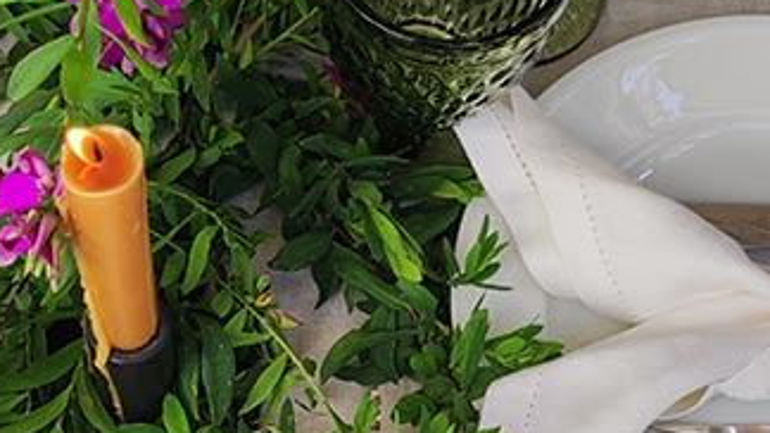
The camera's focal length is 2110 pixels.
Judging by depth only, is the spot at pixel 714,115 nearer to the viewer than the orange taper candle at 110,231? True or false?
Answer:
false
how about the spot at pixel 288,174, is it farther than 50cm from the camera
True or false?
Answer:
true
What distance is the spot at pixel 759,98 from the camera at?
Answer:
~83.5cm
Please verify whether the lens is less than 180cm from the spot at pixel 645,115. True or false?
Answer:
true
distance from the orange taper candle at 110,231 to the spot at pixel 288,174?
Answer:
~18.9cm
